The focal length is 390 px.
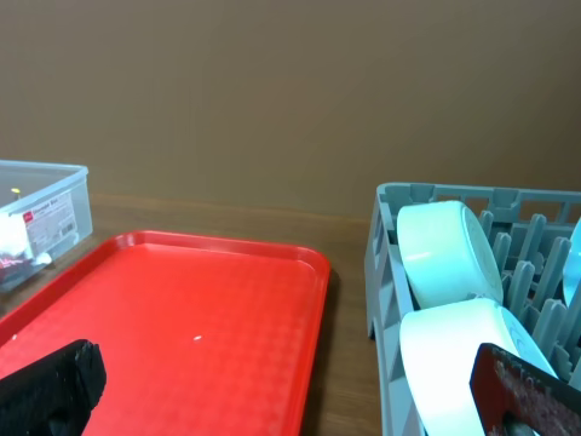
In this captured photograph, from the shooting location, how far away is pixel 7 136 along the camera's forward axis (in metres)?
0.70

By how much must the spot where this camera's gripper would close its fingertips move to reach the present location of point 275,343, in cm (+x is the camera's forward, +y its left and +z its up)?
(27.5, 1.3, -8.3)

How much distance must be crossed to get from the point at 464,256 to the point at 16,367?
38.6 cm

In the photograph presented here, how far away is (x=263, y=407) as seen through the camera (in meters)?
0.31

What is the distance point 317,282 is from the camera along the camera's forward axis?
46.3cm

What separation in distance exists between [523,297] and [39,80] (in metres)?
0.76

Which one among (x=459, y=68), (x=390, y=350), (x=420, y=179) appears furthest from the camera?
(x=420, y=179)

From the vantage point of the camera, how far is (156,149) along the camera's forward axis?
0.66 meters

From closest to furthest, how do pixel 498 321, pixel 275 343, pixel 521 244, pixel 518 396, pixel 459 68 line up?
pixel 518 396 < pixel 498 321 < pixel 275 343 < pixel 521 244 < pixel 459 68

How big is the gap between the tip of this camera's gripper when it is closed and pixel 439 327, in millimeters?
148

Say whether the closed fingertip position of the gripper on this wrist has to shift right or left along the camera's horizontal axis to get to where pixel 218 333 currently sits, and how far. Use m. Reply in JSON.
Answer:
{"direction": "left", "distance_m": 0.068}

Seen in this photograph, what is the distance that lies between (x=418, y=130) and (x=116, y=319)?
459mm

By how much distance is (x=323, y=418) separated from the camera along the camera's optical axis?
0.983 ft

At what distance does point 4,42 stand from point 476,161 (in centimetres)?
76.8

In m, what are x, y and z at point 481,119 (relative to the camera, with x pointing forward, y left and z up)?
(0.543, -0.263, 0.136)

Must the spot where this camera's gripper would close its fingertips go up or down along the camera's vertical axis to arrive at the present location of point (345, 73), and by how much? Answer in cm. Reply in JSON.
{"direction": "up", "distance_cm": 23.8}

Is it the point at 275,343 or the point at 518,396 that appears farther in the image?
the point at 275,343

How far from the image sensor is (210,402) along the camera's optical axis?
1.015ft

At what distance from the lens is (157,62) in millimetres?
595

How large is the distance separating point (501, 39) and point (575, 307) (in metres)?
0.34

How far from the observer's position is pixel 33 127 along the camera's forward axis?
2.254 feet

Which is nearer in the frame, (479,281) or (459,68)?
(479,281)

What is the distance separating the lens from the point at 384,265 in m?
0.34

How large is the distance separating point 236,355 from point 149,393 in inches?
3.10

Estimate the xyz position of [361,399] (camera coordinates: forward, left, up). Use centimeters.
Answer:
(31.7, -5.7, -14.6)

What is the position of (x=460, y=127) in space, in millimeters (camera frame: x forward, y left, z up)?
(552, -238, 127)

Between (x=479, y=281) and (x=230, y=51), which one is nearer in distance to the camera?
(x=479, y=281)
